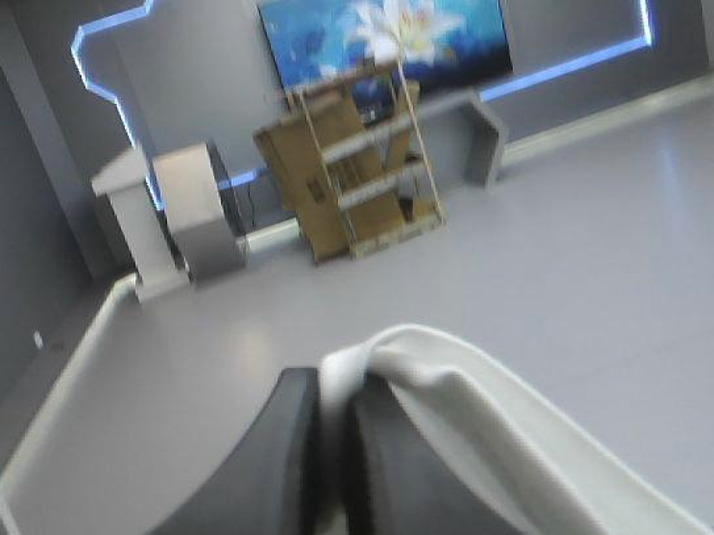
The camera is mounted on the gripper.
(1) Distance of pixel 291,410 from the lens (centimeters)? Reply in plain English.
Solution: The distance between the lens and pixel 291,410 is 10.2 centimeters.
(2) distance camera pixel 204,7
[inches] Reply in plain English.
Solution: The z-distance from the camera to pixel 204,7 is 193.2 inches.
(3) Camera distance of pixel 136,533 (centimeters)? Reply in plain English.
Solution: Pixel 136,533 appears at a camera distance of 231.7 centimeters.
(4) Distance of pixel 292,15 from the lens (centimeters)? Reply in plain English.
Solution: Pixel 292,15 is at a depth of 497.0 centimeters.
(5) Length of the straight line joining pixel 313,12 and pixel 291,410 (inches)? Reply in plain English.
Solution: The straight-line distance between pixel 313,12 and pixel 291,410 is 208.3 inches.
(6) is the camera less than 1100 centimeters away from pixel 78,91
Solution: yep
